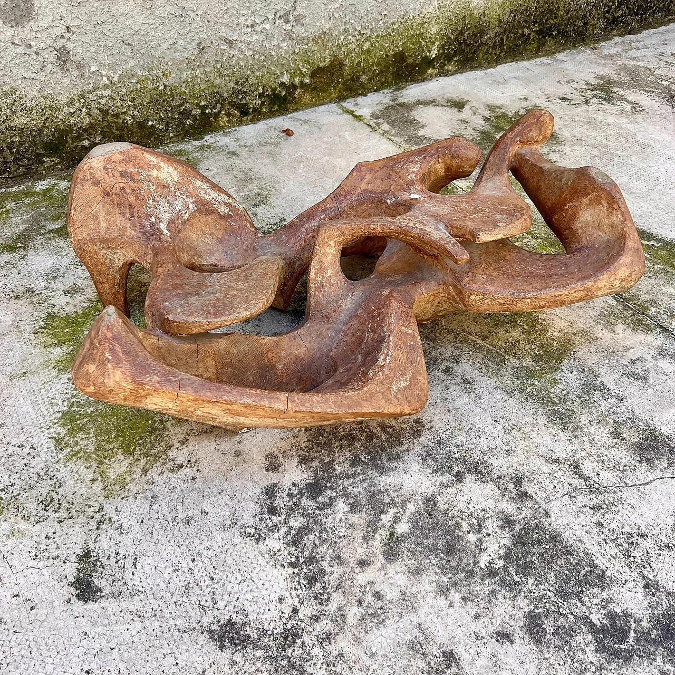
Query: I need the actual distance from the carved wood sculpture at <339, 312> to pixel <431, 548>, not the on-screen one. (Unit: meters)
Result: 0.49 meters
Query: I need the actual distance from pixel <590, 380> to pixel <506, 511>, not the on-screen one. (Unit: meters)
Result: 0.40 meters
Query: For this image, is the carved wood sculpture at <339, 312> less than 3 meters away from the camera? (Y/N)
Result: Y
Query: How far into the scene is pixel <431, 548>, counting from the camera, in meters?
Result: 1.65 meters
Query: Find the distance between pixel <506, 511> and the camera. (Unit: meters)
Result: 1.70 meters
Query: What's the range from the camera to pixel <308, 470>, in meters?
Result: 1.76 meters
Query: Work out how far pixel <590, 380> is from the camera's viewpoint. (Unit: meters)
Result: 1.93 meters
